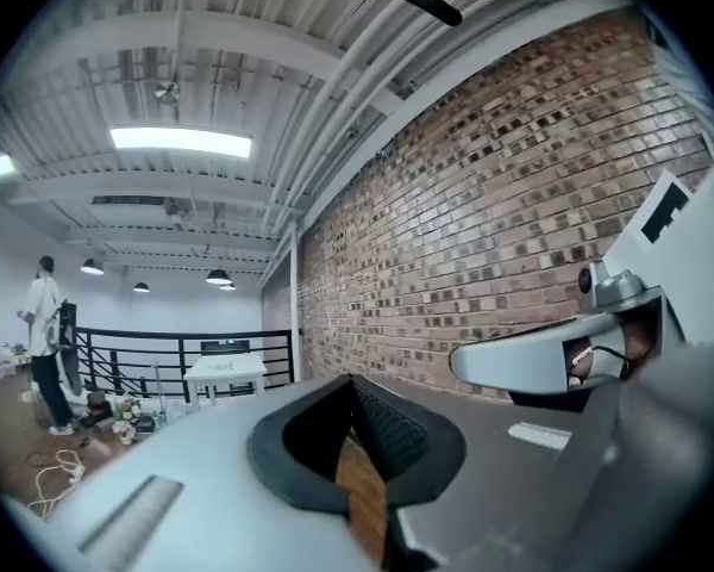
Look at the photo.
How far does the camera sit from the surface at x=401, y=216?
The camera is 104.6cm from the surface at x=401, y=216.
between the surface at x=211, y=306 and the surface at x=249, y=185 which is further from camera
Looks like the surface at x=211, y=306.
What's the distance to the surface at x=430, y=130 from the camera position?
About 84.3cm.
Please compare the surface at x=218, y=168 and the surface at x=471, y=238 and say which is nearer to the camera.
The surface at x=471, y=238, I think.
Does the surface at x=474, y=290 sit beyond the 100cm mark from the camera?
No
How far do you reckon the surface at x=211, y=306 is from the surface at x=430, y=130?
Straight line: 709.3cm.
